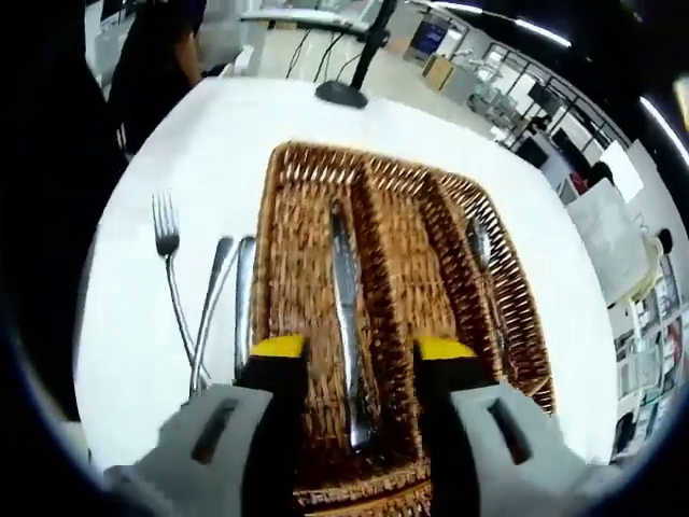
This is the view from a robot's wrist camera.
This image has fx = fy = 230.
camera range to the point at (410,117): 17 inches
the knife located at (347,323) z distance from camera: 7 inches
the white tabletop located at (205,151) observed depth: 9 inches
depth order the fork located at (172,282) vs the point at (313,78) - farther: the point at (313,78)
the wicker tray located at (506,280) distance from viewpoint: 9 inches
distance from the fork located at (172,282) to the wicker tray located at (506,280): 13 inches
the point at (433,375) distance from viewpoint: 3 inches
the point at (385,380) distance to camera: 5 inches
